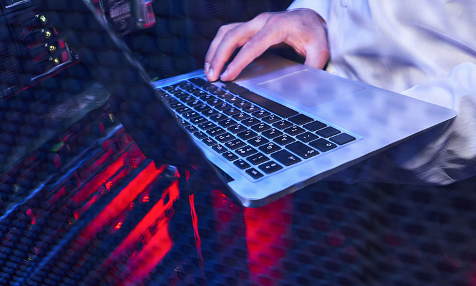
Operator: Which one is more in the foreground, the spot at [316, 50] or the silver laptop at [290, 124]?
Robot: silver laptop at [290, 124]
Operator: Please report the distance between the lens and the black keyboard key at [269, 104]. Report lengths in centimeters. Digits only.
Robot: 55.8
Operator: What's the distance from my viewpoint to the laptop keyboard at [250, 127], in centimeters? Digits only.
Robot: 51.4
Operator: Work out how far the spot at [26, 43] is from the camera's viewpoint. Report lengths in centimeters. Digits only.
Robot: 51.6
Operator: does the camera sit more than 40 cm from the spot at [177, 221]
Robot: yes
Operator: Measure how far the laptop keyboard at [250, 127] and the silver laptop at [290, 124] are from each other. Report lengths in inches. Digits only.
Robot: 1.8
